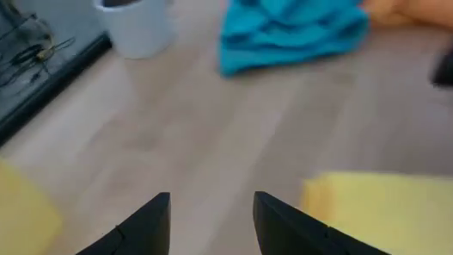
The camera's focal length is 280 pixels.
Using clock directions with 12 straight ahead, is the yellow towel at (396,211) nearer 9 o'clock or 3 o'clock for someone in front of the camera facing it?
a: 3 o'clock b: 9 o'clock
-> b
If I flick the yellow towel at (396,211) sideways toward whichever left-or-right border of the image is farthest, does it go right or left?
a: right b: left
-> b
